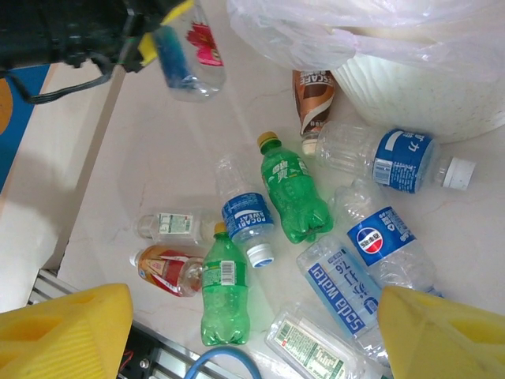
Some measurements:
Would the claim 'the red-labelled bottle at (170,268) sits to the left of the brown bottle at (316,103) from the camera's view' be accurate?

yes

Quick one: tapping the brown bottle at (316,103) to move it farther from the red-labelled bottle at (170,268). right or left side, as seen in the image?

left

